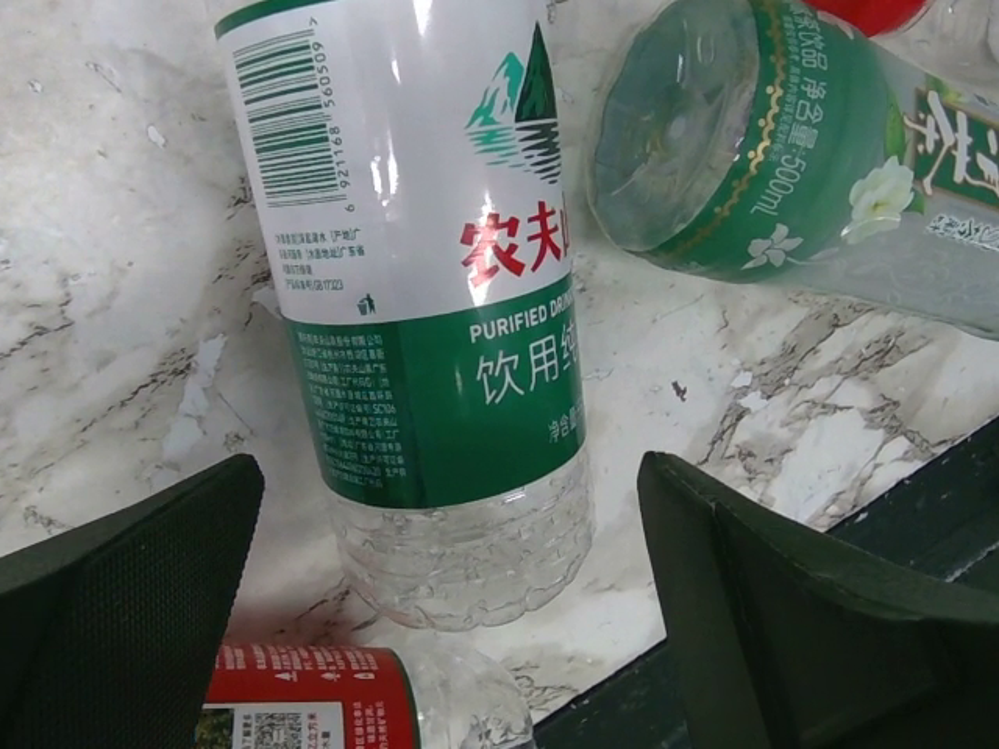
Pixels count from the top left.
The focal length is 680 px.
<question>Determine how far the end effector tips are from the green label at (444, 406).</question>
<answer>3 cm</answer>
